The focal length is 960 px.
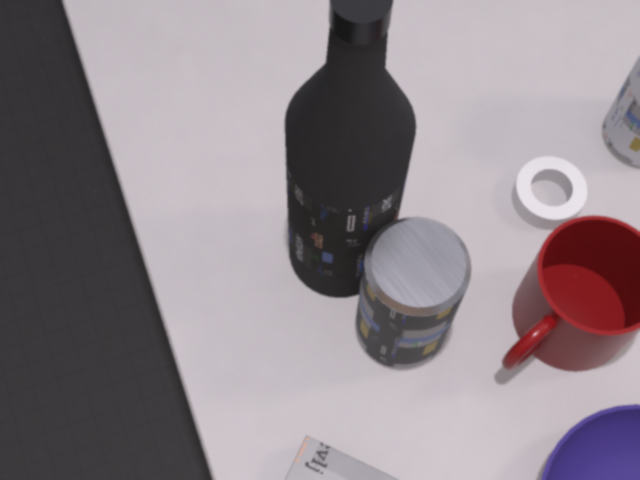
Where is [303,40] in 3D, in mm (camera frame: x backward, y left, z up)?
(-798, 14, 166)

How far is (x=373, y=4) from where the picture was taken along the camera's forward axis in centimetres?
44.5

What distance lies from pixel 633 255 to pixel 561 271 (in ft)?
0.22

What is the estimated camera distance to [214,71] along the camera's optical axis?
2.573 ft

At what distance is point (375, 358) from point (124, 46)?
336mm

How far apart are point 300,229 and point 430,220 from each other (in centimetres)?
8.6

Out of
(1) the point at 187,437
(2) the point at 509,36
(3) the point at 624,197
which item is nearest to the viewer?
(3) the point at 624,197

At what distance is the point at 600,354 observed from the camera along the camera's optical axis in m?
0.65

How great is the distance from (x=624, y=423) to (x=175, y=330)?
319mm

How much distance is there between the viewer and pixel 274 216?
732 mm

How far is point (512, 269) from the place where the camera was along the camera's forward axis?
2.355ft

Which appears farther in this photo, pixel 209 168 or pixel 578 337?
pixel 209 168

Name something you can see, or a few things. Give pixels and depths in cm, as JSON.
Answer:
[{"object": "can", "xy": [410, 291], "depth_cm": 57.9}]

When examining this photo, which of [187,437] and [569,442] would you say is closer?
[569,442]

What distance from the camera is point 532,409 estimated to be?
675 mm

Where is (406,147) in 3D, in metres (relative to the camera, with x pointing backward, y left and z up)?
(-0.541, -0.049, 0.052)

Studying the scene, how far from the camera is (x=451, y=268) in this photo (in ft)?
1.92

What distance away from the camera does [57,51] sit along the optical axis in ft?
5.58
